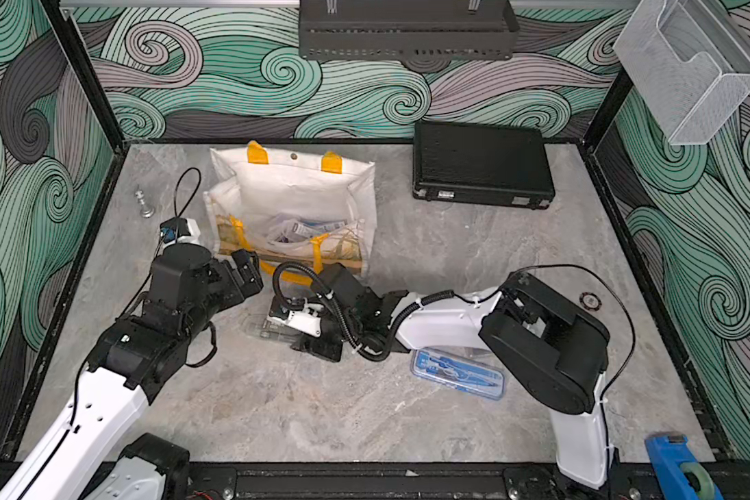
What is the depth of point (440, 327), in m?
0.595
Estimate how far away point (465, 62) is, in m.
1.116
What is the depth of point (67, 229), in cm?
105.9
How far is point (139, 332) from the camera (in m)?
0.546
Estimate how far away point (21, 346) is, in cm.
90.6
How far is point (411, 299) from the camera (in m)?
0.674
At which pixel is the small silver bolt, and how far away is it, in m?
(146, 213), 1.085 m
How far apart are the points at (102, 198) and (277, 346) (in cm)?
59.0
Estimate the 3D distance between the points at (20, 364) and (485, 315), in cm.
83.5
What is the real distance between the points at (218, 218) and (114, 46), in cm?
47.3
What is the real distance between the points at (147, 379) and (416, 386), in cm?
50.4
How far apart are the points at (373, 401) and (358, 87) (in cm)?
67.7
